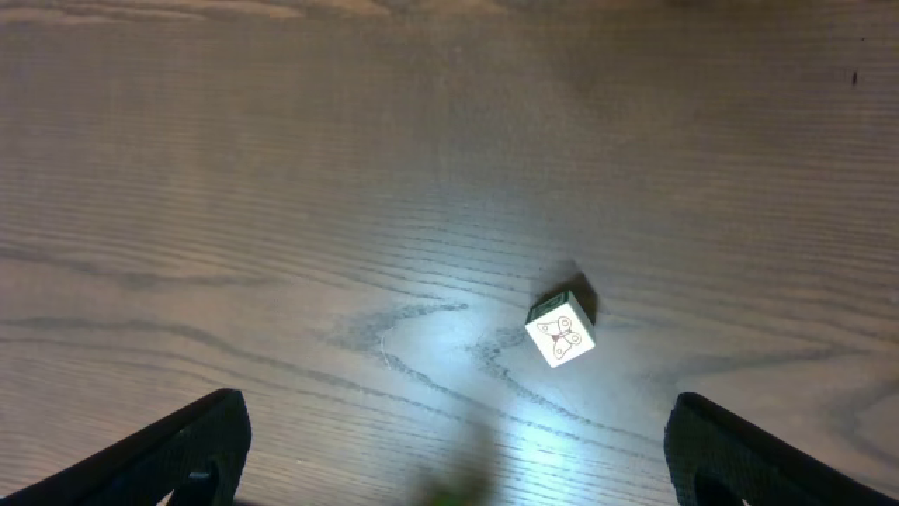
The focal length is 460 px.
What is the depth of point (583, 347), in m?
0.261
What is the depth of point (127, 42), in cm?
33.3
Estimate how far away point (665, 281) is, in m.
0.273
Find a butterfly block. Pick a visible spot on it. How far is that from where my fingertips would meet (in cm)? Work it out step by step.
Where the fingertips would meet: at (448, 415), depth ≈ 9.5 cm
Butterfly block: at (559, 328), depth ≈ 26.2 cm
Forward = object depth - fingertip depth = 26.2 - 9.5 = 16.7 cm
Right of the fingertips ≈ 6.2 cm
Down from the fingertips ≈ 0.9 cm
Total distance = √(forward² + right² + down²) = √(16.7² + 6.2² + 0.9²) = 17.8 cm
